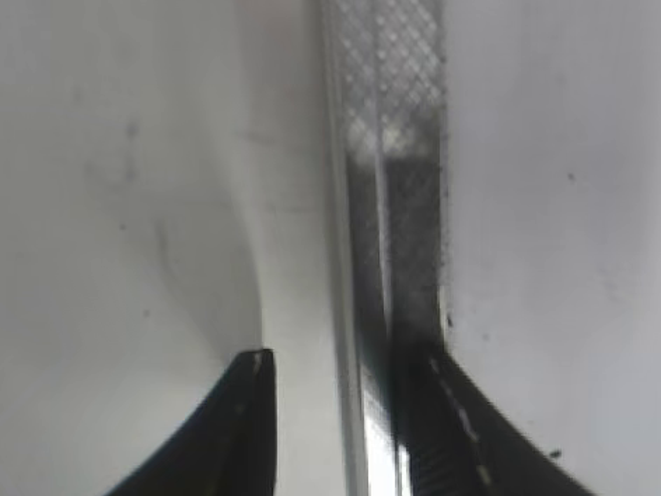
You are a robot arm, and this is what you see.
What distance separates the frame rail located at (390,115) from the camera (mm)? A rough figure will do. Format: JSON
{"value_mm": 112}
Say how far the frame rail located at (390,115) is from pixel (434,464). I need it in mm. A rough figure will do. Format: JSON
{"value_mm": 54}
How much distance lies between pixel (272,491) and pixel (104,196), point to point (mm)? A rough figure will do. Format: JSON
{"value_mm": 56}
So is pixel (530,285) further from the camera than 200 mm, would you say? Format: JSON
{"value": false}
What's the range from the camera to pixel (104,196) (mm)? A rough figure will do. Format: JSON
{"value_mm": 116}
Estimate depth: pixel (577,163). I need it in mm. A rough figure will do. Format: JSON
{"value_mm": 117}
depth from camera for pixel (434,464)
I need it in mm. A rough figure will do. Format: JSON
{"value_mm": 100}
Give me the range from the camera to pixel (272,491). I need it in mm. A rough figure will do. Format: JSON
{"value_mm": 113}
